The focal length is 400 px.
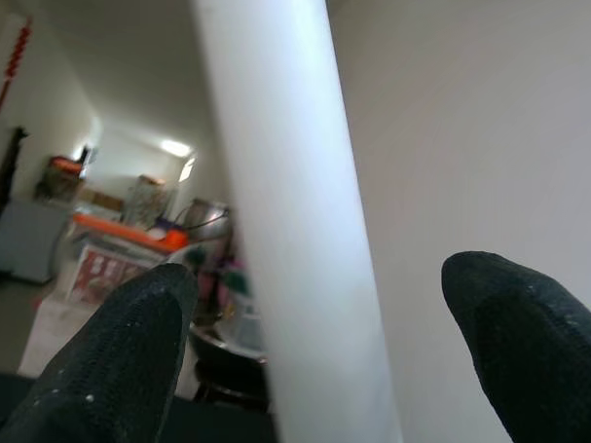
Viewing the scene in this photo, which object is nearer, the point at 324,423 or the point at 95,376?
the point at 95,376

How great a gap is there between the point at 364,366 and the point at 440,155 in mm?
799

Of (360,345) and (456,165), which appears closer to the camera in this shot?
(360,345)

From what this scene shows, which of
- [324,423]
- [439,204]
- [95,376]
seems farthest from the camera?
[439,204]

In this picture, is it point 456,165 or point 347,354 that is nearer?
point 347,354

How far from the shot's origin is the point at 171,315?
0.266 ft

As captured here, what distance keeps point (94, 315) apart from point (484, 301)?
0.08 metres

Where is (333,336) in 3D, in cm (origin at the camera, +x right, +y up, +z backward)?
(0.9, -2.7, -9.4)

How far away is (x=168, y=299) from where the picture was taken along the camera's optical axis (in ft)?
0.27

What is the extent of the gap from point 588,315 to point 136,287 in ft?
0.27

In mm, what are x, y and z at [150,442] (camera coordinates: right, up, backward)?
(-26, -40, -70)

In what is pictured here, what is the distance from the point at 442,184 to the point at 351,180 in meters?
0.75

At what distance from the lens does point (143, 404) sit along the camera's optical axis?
2.66 inches

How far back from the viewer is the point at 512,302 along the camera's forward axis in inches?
2.91

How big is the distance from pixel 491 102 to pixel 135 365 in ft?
2.88

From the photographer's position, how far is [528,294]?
7.2 cm

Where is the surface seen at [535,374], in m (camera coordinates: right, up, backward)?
(0.041, -0.026, -0.067)

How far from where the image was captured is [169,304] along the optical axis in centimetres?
8.1

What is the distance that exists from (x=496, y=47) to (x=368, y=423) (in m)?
0.91

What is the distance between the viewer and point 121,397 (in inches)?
2.40

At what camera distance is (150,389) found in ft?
0.23

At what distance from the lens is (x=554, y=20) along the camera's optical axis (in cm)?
78.2

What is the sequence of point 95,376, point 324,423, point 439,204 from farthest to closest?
point 439,204
point 324,423
point 95,376
